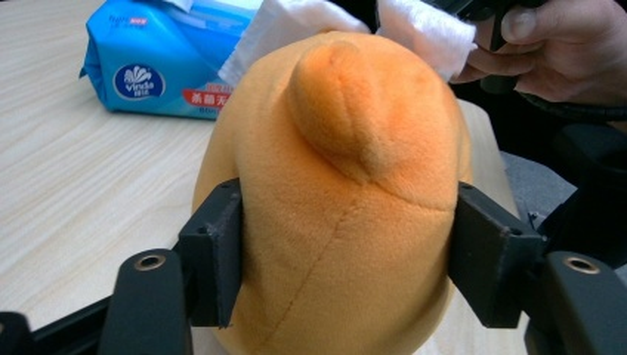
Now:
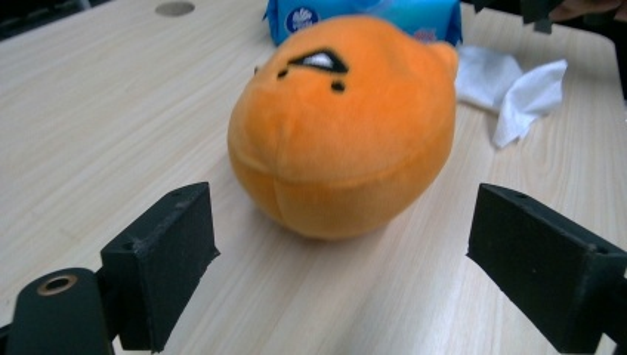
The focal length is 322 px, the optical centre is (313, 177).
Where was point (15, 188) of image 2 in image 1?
out of view
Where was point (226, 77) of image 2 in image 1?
[5, 162]
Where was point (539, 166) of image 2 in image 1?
hidden
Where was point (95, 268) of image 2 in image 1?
out of view
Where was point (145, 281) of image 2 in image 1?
on the gripper
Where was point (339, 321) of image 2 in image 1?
out of view
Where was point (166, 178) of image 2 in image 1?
out of view
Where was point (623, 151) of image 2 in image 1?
hidden
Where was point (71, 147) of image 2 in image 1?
out of view
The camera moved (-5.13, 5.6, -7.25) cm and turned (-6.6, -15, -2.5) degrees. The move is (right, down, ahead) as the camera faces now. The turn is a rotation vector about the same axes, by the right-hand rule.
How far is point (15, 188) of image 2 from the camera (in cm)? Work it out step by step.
In image 1: out of view, so can't triangulate
Depth ≈ 22.0 cm
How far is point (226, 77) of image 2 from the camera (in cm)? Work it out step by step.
In image 1: (5, 162)
Lens distortion: small
Corrected for the turn = (5, 162) rotated by (6.6, 15, 2.5) degrees = (135, 121)
Parallax in x = 135 − 226 = -91 px
Pixels from centre = 135 − 313 = -178 px
Depth = (focal length × move right − pixels from centre × move ahead) ÷ parallax = (322 × (-5.13) − (-178) × (-7.25)) ÷ (-91) = (-1651.86 − 1290.5) ÷ (-91) = -2942.36 ÷ (-91) = 32.3 cm
